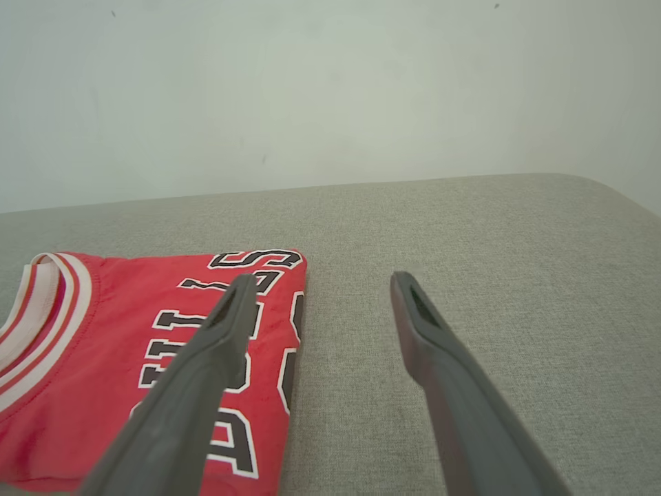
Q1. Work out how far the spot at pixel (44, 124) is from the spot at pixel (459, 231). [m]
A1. Best guess: 0.713 meters.

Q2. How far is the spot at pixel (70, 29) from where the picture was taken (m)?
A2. It's roughly 0.528 meters from the lens.

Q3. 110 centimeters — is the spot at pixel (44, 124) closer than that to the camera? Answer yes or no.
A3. Yes.

